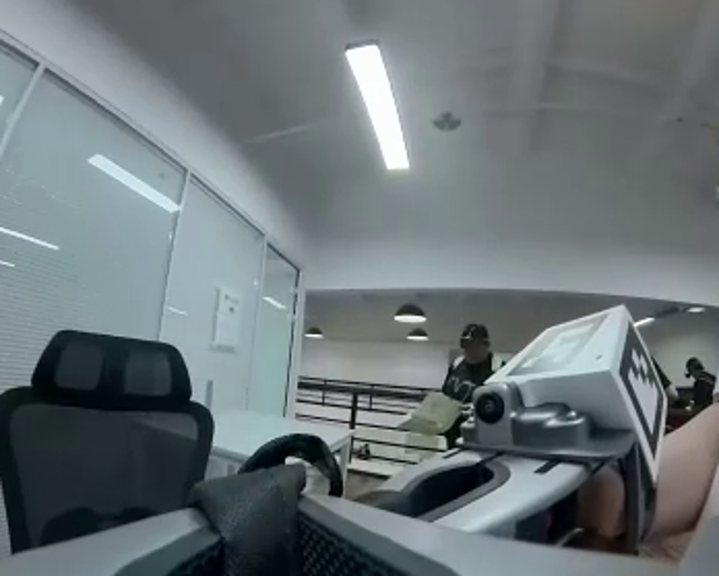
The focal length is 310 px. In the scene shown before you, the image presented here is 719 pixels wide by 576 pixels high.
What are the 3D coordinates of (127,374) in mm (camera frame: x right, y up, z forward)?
(-506, -180, 541)

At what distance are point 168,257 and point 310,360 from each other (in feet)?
10.852

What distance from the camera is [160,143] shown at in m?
1.553

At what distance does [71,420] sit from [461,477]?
729 millimetres

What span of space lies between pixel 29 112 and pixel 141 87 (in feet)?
2.458

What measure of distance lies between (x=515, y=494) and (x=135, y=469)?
0.750 m

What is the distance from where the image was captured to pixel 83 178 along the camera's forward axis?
3.555 feet

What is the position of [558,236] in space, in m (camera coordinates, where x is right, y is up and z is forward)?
(2.072, 0.577, 3.181)

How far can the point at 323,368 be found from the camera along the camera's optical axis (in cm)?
457.4

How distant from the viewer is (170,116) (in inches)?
65.38

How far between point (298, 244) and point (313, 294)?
2.209 ft

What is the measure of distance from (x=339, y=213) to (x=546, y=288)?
2348 mm

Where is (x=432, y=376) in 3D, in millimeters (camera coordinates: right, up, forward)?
(1057, -1211, 4324)

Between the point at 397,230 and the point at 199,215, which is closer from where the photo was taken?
the point at 199,215

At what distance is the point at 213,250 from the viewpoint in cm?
205.9

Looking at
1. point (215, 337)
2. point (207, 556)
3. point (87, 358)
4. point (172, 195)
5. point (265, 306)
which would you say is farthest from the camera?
point (265, 306)

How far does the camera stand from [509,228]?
130.35 inches

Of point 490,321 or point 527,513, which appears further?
point 490,321

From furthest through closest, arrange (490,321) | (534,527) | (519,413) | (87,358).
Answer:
1. (490,321)
2. (87,358)
3. (519,413)
4. (534,527)

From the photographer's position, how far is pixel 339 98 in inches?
102.25

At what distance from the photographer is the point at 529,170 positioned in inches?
131.14

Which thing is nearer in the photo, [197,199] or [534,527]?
[534,527]

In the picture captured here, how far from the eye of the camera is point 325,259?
12.100 ft
